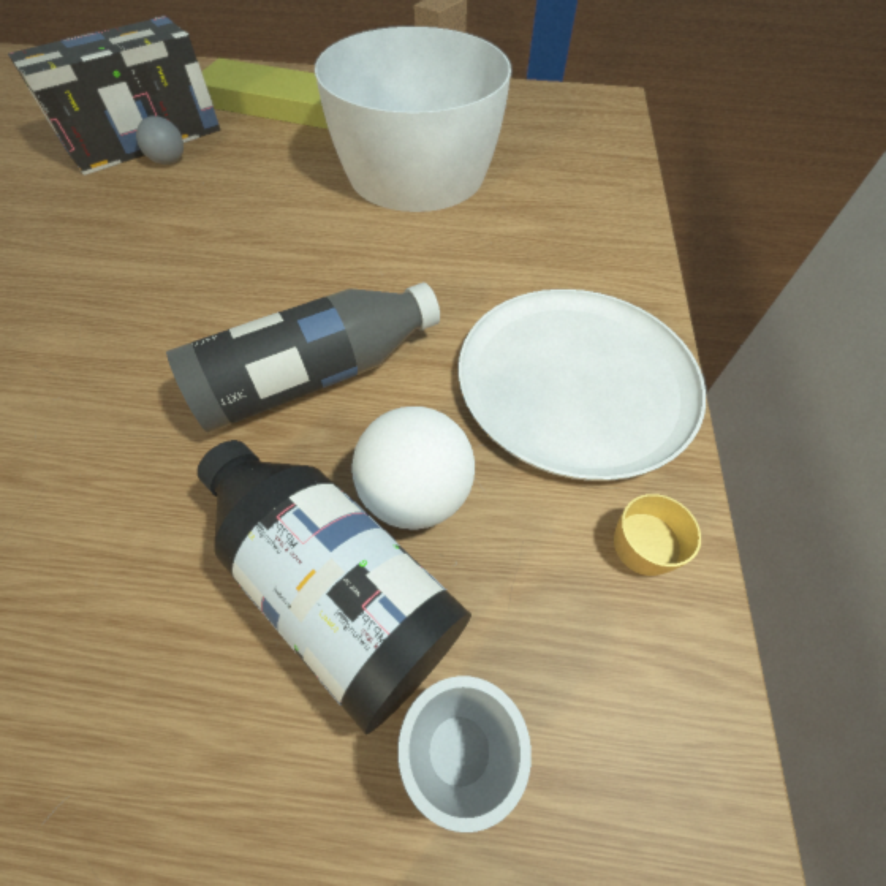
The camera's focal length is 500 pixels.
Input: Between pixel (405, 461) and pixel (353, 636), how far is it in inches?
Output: 3.2
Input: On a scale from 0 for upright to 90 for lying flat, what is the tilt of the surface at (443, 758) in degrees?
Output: 90
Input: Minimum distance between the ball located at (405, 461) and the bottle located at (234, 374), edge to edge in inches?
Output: 2.2
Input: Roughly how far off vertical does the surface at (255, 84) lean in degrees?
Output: 89
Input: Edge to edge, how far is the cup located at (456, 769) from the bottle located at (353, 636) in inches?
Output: 0.3
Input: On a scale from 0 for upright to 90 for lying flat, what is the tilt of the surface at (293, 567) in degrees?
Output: 70
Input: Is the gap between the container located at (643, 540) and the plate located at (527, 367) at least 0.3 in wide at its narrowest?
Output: Yep
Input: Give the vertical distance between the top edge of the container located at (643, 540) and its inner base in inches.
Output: 0.8
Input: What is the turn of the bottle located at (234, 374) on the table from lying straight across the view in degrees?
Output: 29
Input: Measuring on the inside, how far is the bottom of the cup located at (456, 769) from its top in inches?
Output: 1.9
